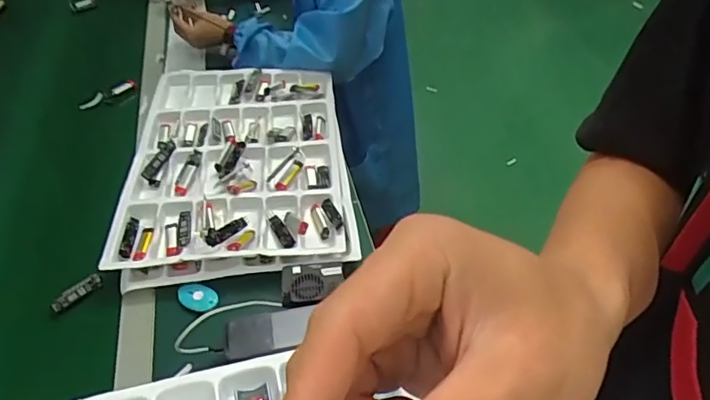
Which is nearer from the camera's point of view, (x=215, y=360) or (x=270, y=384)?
(x=270, y=384)

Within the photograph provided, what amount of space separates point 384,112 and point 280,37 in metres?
0.289

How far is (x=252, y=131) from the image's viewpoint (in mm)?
883

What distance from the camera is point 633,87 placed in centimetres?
31.8

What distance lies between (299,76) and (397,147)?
0.406 meters

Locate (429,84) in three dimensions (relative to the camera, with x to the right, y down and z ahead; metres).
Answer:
(0.290, -0.447, 2.150)

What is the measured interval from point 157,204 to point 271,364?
0.392 metres

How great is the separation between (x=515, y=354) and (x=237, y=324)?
1.645 ft

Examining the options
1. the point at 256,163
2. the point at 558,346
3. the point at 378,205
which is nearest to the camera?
the point at 558,346

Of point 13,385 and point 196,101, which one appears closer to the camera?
point 13,385

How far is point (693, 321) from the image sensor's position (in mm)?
266

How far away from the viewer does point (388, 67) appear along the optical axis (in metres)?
1.152

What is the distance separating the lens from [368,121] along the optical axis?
117.2 cm

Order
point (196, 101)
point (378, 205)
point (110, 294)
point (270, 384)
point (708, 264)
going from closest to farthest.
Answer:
point (708, 264) < point (270, 384) < point (110, 294) < point (196, 101) < point (378, 205)

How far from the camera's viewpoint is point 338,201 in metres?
0.785

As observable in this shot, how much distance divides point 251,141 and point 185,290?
26.2 centimetres

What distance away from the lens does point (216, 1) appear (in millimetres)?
1332

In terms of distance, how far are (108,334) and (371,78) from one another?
665 mm

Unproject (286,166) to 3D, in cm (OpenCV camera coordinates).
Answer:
(-10.1, -4.9, 81.2)

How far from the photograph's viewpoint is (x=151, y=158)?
0.823 meters

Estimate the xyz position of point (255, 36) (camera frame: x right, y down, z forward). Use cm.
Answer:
(-18.6, -30.4, 103.5)

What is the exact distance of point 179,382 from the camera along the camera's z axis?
17.55 inches

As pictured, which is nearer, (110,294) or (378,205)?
(110,294)
